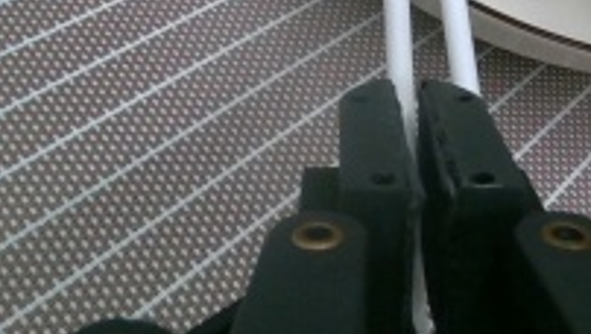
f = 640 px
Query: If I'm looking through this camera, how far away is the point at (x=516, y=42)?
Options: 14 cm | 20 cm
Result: 14 cm
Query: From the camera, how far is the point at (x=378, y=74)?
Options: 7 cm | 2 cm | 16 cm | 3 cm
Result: 16 cm
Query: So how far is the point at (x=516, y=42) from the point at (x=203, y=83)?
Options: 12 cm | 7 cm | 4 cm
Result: 7 cm
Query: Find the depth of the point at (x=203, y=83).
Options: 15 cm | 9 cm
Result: 15 cm
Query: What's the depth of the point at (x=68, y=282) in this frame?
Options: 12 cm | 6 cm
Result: 12 cm
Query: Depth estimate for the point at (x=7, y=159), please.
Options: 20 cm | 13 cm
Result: 13 cm
